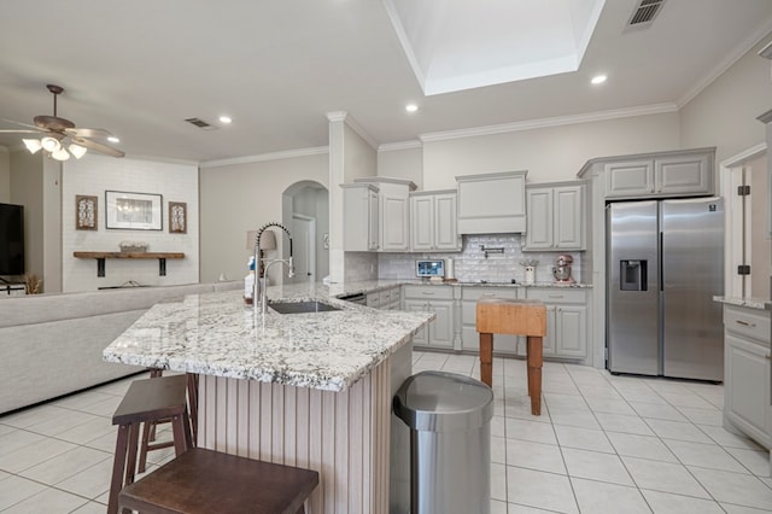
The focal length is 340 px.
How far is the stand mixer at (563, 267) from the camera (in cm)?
430.1
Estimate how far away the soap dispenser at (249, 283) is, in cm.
221.3
